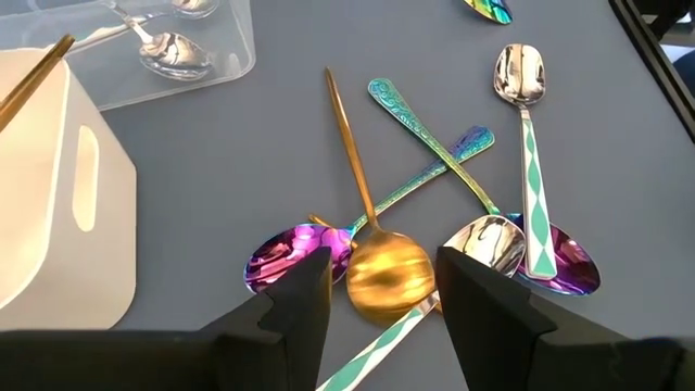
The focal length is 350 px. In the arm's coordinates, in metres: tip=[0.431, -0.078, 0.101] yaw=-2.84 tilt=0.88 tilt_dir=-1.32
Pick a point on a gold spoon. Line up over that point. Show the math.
Gold spoon: pixel (388, 276)
Going straight down, the gripper lands at: (358, 325)
Gap right in the picture ≈ 0.016 m
Gap up in the picture ≈ 0.023 m
Picture right, in the arm's axes = (cos(yaw), sin(yaw)) = (cos(-2.84), sin(-2.84)) = (-0.955, -0.297)
Picture up, in the arm's axes = (-sin(yaw), cos(yaw)) = (0.297, -0.955)
Move = gap right · picture right + gap up · picture up = 0.016 · (-0.955, -0.297) + 0.023 · (0.297, -0.955) = (-0.008, -0.027) m
Goal = tip + move = (0.431, -0.078) + (-0.008, -0.027) = (0.423, -0.105) m
Distance to move = √((-0.008)² + (-0.027)²) = 0.028 m
Lined up already (within 0.02 m)? 0.028 ≥ 0.02, so no
